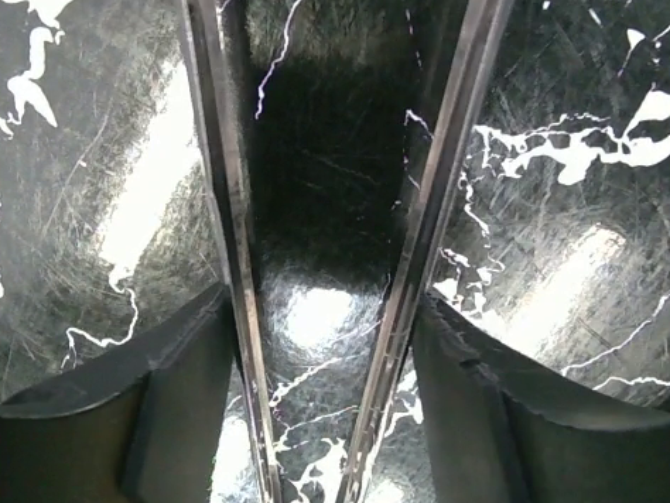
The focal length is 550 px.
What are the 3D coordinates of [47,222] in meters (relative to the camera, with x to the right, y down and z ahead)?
(-0.076, -0.008, 0.143)

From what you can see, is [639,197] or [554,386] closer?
[554,386]

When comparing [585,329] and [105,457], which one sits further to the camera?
[585,329]

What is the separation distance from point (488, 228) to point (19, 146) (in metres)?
0.120

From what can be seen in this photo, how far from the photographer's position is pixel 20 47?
0.124 meters

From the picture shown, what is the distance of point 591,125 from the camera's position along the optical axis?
0.432 feet

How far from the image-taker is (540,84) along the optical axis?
127mm

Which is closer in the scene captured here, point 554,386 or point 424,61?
point 554,386

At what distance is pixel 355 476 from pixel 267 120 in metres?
0.119

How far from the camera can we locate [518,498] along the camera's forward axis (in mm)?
71

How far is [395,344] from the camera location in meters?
0.159

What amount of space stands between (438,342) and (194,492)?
58mm

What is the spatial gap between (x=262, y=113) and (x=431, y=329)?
6.4 centimetres

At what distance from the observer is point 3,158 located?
136 millimetres

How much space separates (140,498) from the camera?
7.8 cm

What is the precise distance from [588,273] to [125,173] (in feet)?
0.409

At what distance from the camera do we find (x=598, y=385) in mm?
165

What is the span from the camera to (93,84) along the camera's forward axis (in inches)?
5.04

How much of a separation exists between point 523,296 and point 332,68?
3.15 inches

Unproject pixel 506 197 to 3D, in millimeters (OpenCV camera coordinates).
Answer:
(44, -14, 140)

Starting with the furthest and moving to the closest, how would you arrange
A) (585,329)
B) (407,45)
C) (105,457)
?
1. (585,329)
2. (407,45)
3. (105,457)

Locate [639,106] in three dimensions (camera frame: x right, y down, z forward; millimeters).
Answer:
(73, -35, 130)

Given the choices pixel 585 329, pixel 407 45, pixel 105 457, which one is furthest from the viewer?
pixel 585 329
